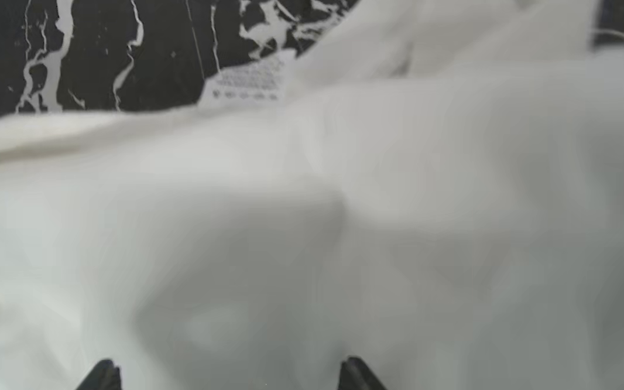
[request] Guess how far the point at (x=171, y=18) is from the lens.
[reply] 15.9 cm
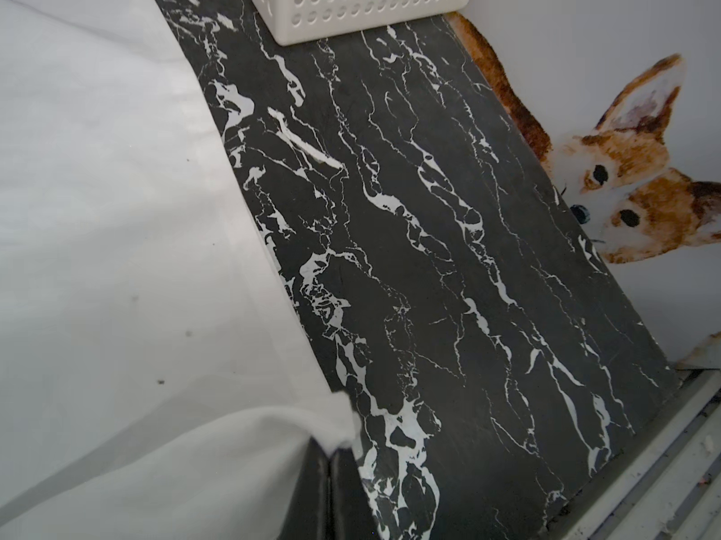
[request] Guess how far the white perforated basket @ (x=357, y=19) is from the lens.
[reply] 28.1 cm
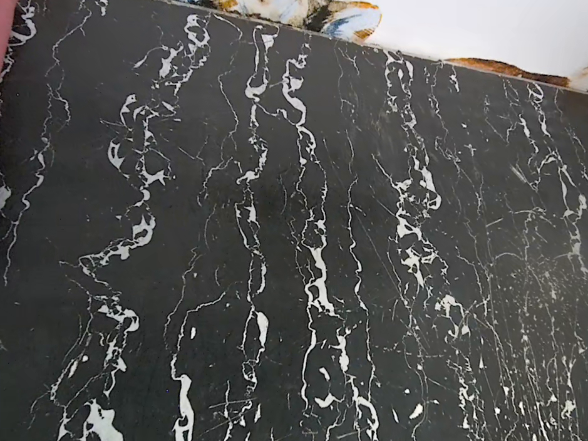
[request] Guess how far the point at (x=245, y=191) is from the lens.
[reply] 41.1 cm
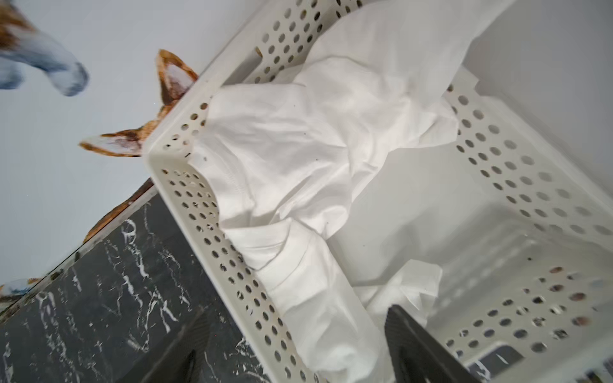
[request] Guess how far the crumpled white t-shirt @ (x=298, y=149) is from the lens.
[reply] 21.7 cm
